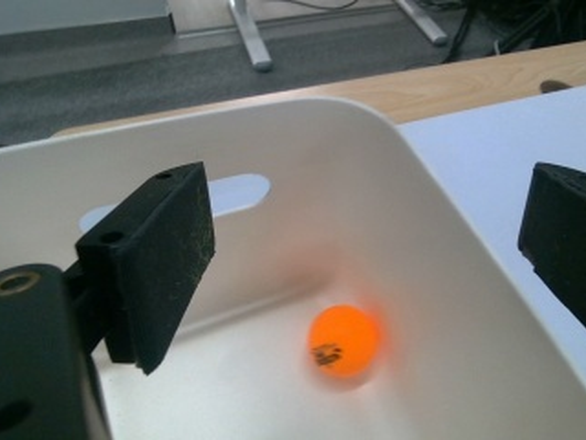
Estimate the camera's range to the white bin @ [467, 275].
14.1 cm
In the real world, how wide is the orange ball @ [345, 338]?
3.9 cm
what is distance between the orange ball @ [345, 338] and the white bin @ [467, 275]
10.7 cm
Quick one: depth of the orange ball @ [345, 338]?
22.6 cm
